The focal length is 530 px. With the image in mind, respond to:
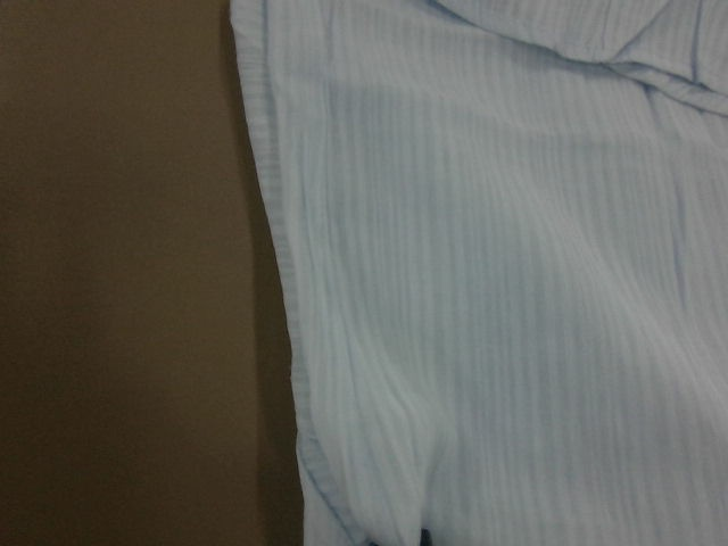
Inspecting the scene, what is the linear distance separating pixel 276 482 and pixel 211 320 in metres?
0.058

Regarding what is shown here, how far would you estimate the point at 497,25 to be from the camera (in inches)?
8.75

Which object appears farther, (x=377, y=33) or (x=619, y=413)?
(x=377, y=33)

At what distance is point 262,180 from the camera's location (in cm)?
19.4

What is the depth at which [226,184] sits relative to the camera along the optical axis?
19.6 centimetres

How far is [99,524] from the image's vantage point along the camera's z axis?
0.163 metres

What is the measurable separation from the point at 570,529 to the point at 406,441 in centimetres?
6.0

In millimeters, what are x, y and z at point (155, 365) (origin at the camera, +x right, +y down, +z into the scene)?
(-70, 30, 177)

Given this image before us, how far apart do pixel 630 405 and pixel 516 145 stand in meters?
0.105

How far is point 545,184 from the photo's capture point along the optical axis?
20.5 centimetres

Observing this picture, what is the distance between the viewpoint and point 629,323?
189 millimetres

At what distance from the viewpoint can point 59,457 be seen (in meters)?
0.167

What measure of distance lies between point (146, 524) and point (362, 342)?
8.8cm

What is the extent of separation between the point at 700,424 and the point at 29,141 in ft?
0.851

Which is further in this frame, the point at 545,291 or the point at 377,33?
the point at 377,33

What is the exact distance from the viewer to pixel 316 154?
200 millimetres

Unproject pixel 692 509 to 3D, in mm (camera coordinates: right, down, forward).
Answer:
(110, 78, 176)

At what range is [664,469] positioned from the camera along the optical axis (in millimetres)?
178

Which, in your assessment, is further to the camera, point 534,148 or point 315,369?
point 534,148

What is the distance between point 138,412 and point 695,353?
0.195m

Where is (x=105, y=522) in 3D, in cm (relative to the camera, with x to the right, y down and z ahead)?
(-8.1, 7.7, 16.4)
